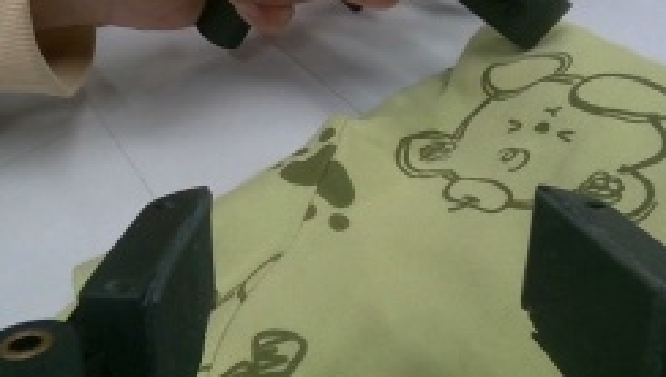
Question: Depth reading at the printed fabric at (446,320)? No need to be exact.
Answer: 0.16 metres.

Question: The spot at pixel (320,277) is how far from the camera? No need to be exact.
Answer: 0.18 metres.

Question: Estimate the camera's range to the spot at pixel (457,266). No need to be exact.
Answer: 0.17 metres.

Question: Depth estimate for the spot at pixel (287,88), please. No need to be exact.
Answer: 0.28 metres.

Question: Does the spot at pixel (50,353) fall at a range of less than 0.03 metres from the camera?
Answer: No.

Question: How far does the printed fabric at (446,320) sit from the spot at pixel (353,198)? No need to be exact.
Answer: 0.06 metres.

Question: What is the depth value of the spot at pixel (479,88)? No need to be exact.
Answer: 0.23 metres.

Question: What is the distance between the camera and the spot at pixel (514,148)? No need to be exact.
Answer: 0.20 metres.

